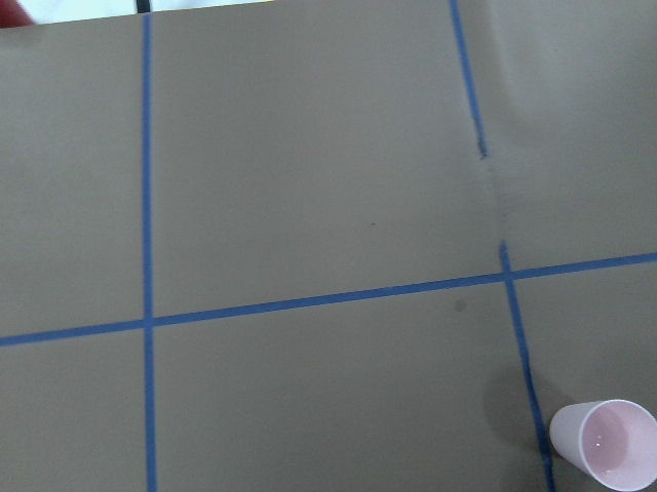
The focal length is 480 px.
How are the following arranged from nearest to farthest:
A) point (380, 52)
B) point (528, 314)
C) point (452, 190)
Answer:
point (528, 314) → point (452, 190) → point (380, 52)

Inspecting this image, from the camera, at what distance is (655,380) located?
0.506 metres

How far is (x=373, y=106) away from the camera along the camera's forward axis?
0.580 metres

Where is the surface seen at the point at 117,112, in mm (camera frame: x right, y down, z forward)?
(-253, -164, 570)

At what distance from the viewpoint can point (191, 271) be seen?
1.722 ft

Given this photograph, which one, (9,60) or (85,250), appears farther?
(9,60)

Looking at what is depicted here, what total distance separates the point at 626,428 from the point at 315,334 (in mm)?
310

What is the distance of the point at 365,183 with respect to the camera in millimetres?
555

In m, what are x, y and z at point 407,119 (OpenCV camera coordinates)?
(0.094, -0.157, 0.577)

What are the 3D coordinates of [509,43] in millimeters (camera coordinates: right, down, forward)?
(230, -262, 607)

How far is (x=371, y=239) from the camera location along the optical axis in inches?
21.21

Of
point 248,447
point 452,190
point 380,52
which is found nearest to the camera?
point 248,447

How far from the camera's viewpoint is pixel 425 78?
23.29 inches

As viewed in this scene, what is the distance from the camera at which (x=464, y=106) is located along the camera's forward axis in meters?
0.583

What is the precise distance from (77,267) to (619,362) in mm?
595

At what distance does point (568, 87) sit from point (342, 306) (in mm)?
394

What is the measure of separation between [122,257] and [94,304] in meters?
0.058

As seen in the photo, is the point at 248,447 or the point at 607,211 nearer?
the point at 248,447

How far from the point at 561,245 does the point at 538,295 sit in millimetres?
66

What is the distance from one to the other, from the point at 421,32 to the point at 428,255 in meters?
0.293

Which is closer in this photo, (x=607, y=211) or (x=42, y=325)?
(x=42, y=325)

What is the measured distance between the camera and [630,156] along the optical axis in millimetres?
571

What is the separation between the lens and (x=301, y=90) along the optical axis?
583mm
